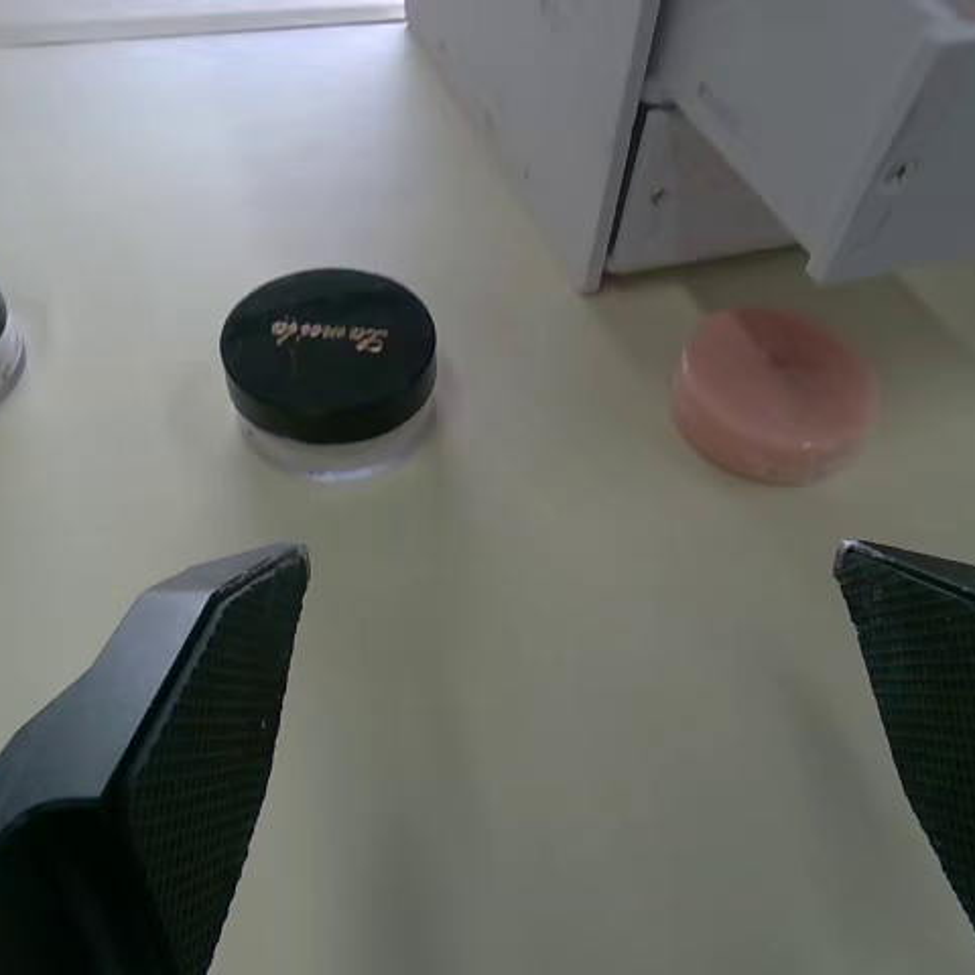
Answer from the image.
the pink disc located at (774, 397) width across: 50 mm
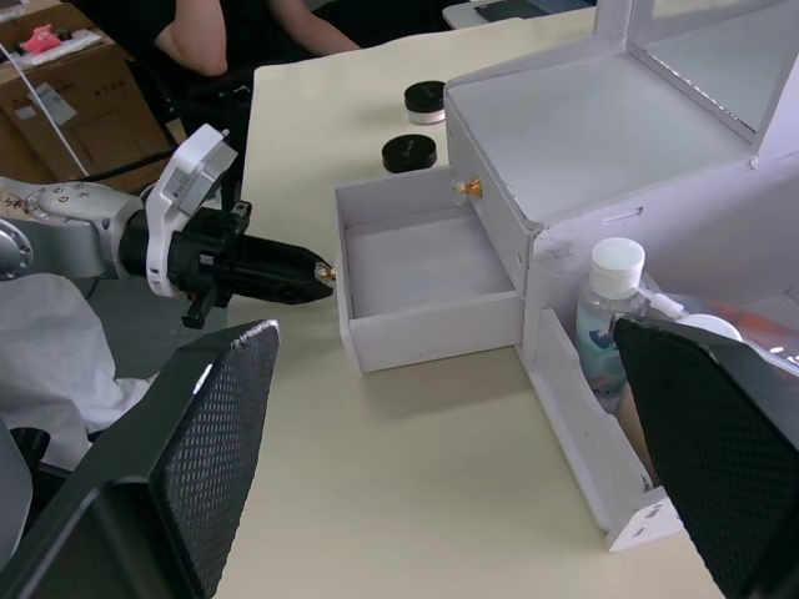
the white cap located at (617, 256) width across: 20 mm
